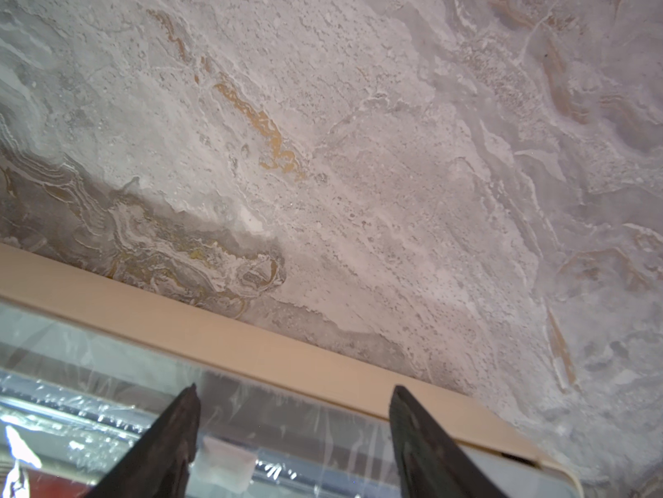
How should I move, left or right, to get my gripper in line with the wrap at (65, 409)? Reply in plain English.

The wrap at (65, 409) lies to the gripper's left.

